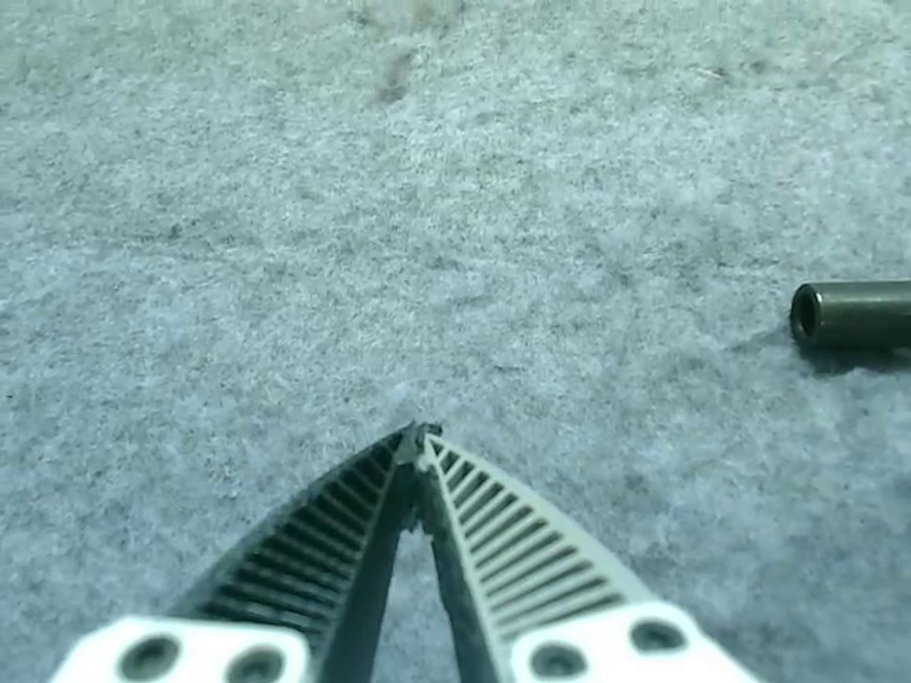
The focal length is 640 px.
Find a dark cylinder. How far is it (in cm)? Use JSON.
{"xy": [833, 313], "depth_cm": 17.1}
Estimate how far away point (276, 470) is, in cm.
18.3
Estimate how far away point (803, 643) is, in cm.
15.0
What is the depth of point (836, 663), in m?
0.147
